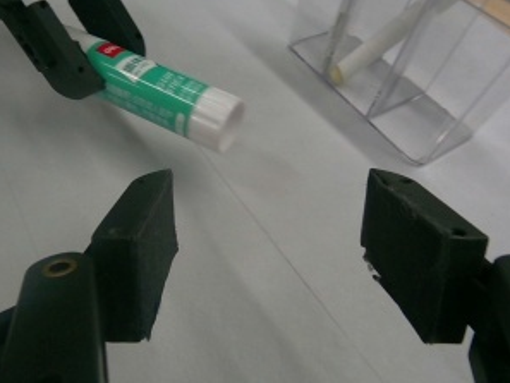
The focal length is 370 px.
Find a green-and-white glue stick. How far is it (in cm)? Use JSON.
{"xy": [172, 100], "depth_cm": 15.1}
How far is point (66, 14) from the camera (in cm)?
26.5
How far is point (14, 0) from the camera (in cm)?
13.6
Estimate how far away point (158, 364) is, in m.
0.140
